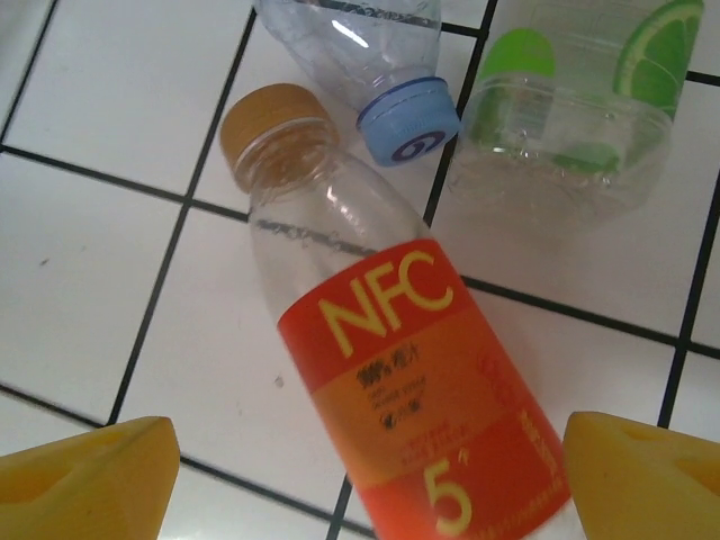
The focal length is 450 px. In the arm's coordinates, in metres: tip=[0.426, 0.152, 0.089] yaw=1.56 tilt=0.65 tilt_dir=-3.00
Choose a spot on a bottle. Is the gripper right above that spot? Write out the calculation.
Bottle: at (446, 443)
Spot straight below the gripper: (376, 427)
Error right in the picture ~ 0.016 m
Error up in the picture ~ -0.003 m
Picture right, in the arm's axes = (cos(yaw), sin(yaw)) = (cos(1.56), sin(1.56)) = (0.011, 1.000)
Picture up, in the arm's axes = (-sin(yaw), cos(yaw)) = (-1.000, 0.011)
Move = error right * picture right + error up * picture up = 0.016 * (0.011, 1.000) + (-0.003) * (-1.000, 0.011) = (0.003, 0.016) m
Target = tip + move = (0.426, 0.152) + (0.003, 0.016) = (0.429, 0.168) m
Distance to move = sqrt(0.003**2 + 0.016**2) = 0.016 m
Lined up (within 0.02 m)? 0.016 < 0.02, so yes
